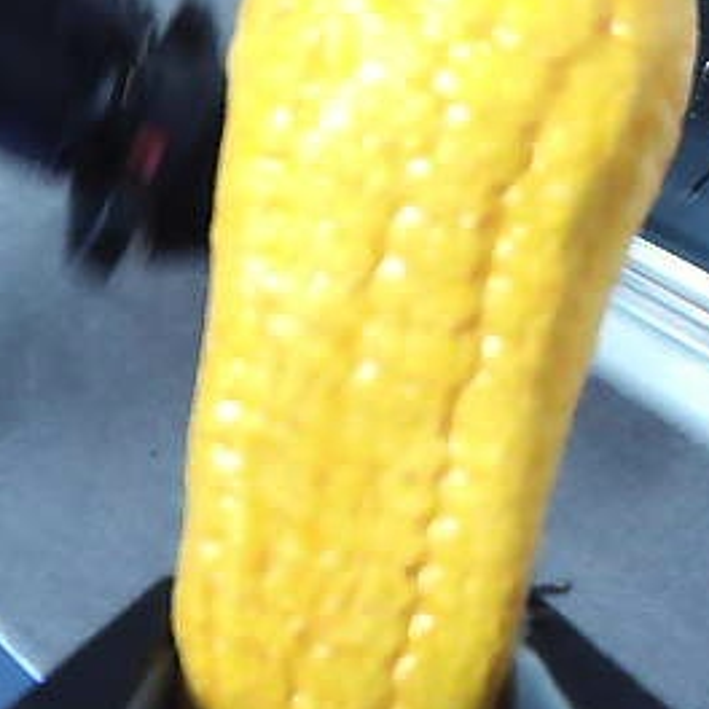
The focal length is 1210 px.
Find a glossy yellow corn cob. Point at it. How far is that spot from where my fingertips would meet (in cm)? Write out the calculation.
Where the fingertips would meet: at (340, 608), depth: about 13.4 cm
Glossy yellow corn cob: at (465, 49), depth: about 8.5 cm
Ahead = object depth - fingertip depth = 8.5 - 13.4 = -4.9 cm
Right of the fingertips: about 0.9 cm
Down from the fingertips: about -4.9 cm
Straight-line distance = sqrt(ahead^2 + right^2 + down^2) = sqrt((-4.9)^2 + 0.9^2 + (-4.9)^2) = 7.0 cm
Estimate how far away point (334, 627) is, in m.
0.099
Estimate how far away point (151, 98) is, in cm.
38.8
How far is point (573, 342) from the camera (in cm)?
9.5
